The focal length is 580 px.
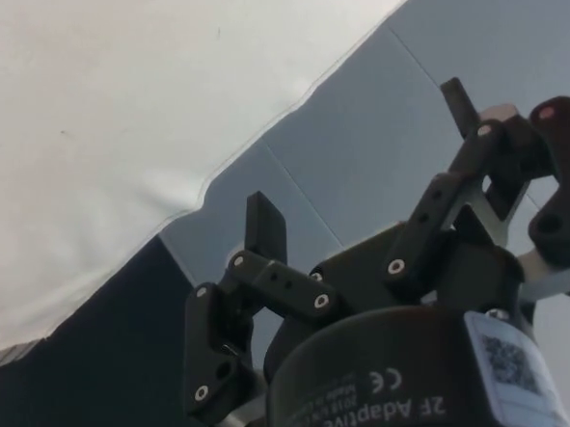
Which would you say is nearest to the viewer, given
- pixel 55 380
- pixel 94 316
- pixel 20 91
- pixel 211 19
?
pixel 20 91

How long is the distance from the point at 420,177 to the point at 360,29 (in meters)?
0.668

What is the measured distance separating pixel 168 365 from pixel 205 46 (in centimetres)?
94.0

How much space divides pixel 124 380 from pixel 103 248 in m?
0.511

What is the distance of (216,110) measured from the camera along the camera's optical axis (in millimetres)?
656

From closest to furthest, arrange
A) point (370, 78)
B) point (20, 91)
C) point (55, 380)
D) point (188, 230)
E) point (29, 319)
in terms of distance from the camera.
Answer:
1. point (20, 91)
2. point (29, 319)
3. point (55, 380)
4. point (370, 78)
5. point (188, 230)

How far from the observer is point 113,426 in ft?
3.738

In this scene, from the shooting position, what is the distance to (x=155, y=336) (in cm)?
133.8

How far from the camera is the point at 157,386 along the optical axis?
4.113ft

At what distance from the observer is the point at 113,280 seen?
53.64 inches

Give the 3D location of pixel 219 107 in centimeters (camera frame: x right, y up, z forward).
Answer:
(-7.3, 11.8, 65.5)

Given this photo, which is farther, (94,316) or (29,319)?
(94,316)

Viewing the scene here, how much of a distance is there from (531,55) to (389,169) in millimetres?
371

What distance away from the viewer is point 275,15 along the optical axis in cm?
56.4

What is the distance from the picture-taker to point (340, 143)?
54.98 inches

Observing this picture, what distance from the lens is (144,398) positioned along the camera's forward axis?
47.82 inches

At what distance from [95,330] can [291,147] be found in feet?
2.032

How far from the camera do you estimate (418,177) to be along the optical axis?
1332mm

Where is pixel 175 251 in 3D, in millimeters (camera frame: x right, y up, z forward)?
(-302, -103, 1605)

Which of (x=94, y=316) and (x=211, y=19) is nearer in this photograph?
(x=211, y=19)

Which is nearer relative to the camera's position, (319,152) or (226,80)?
(226,80)

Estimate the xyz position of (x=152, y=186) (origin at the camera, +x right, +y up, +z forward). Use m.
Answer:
(-0.162, 0.033, 0.723)

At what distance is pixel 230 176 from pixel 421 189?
49.1 centimetres
